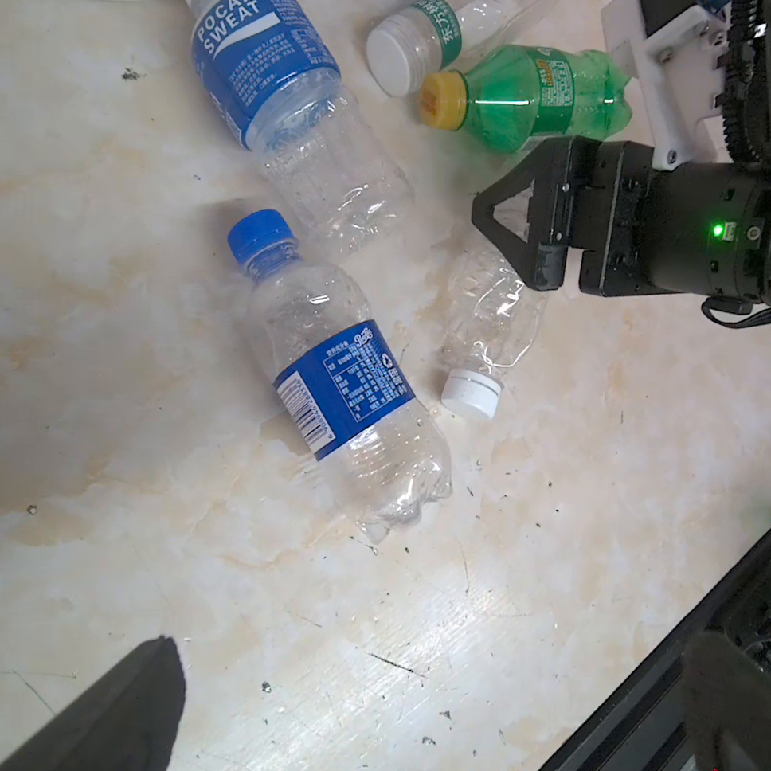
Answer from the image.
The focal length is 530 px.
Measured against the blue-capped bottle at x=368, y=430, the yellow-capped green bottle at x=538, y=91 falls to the right in the image.
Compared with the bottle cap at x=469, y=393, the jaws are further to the left in the image.
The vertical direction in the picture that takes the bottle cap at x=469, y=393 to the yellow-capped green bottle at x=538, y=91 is up.
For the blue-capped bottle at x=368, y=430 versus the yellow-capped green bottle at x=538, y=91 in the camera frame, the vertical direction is down.
